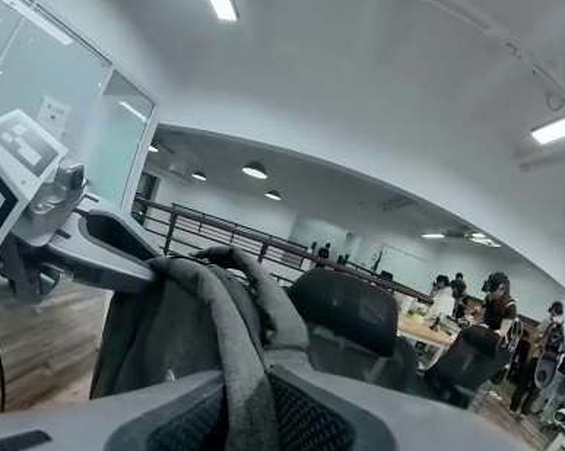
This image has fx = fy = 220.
I'd like to know the distance between the spot at pixel (438, 324) and the bag at pixel (151, 327). I need it in metres. Digits only. Answer: 2.70
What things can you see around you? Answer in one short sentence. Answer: I can see a dark bag, black office chairs, a wooden table, a railing, ceiling lights, glass panels and several people.
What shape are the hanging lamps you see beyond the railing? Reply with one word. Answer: Dome
What's the camera's distance to the spot at pixel (305, 64)? I need it in metres. Digits only. Answer: 2.74
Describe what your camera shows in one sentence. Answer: A tilted view of a large indoor workspace shows a dark bag and black office chairs up close, with several people around a table on the right and a railing in the background.
camera distance: the spot at pixel (361, 187) less than the spot at pixel (295, 329)? Write 1 for yes and 0 for no. Answer: 0
What distance is the bag at pixel (151, 327) from the camera at? I need it in metres. Digits only. Answer: 0.13
